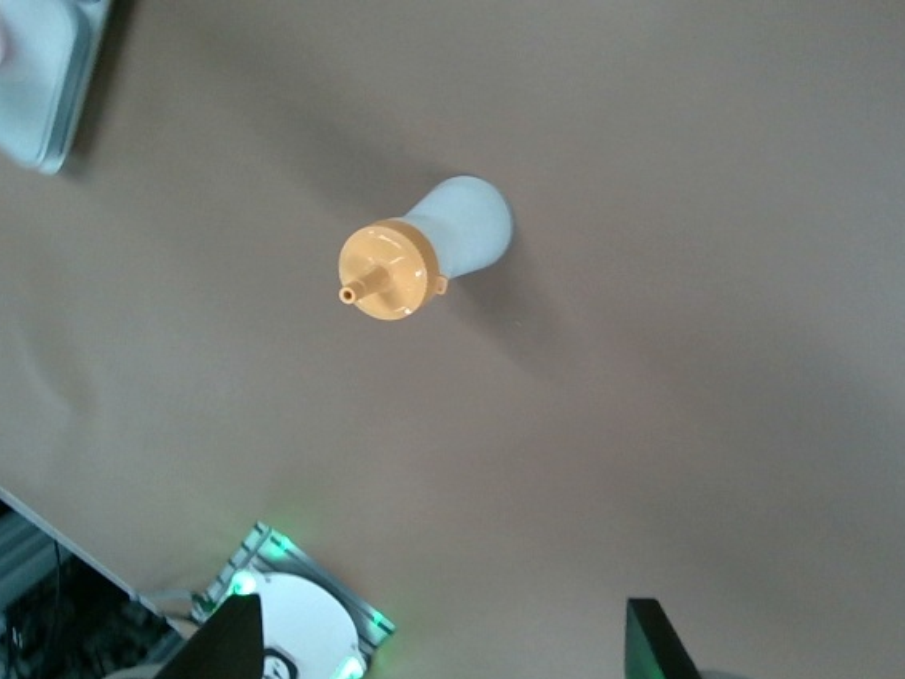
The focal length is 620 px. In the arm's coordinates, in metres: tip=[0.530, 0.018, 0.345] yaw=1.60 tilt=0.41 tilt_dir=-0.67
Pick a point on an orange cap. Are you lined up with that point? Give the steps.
Orange cap: pixel (392, 275)
Going straight down, the gripper lands at: (594, 279)
Gap right in the picture ≈ -0.093 m
Gap up in the picture ≈ 0.038 m
Picture right, in the arm's axes = (cos(yaw), sin(yaw)) = (cos(1.60), sin(1.60)) = (-0.029, 1.000)
Picture up, in the arm's axes = (-sin(yaw), cos(yaw)) = (-1.000, -0.029)
Move = gap right × picture right + gap up × picture up = -0.093 × (-0.029, 1.000) + 0.038 × (-1.000, -0.029) = (-0.035, -0.094) m
Target = tip + move = (0.530, 0.018) + (-0.035, -0.094) = (0.495, -0.076) m
Distance to move = √((-0.035)² + (-0.094)²) = 0.100 m
Lined up (within 0.02 m)? 0.100 ≥ 0.02, so no
